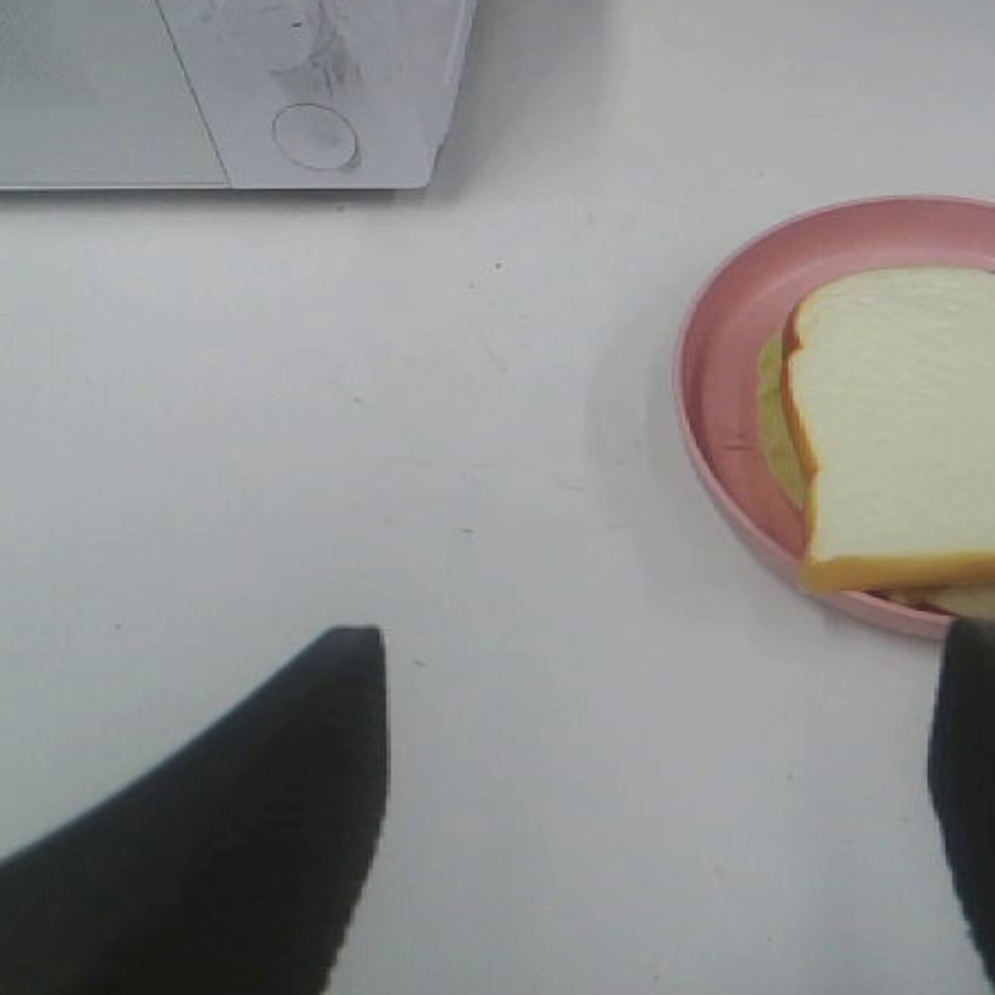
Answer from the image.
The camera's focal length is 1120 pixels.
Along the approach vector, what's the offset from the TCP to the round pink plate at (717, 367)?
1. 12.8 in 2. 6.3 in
1. 12.8 in
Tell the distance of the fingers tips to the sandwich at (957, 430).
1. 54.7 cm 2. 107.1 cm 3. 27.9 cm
3. 27.9 cm
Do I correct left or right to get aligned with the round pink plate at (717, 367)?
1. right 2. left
1. right
